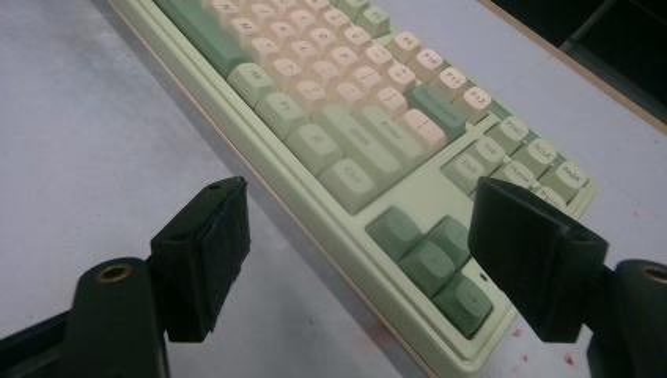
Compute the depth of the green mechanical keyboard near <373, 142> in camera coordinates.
16.2 centimetres
